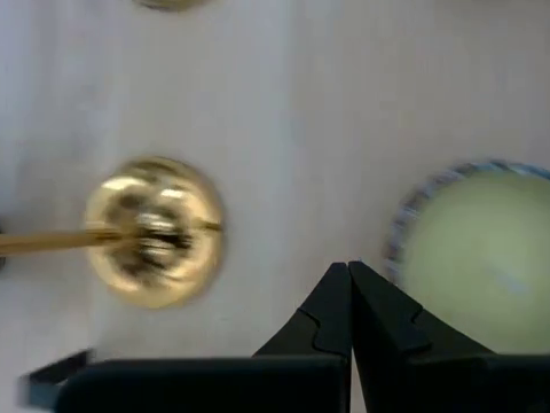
### How far from the camera would you say the spot at pixel 111,281 is?
About 17.3 centimeters

### How far from the camera would you say the spot at pixel 296,322 is?
About 6.9 centimeters

### How far from the camera would you say the spot at pixel 186,194 is?
About 16.0 centimeters

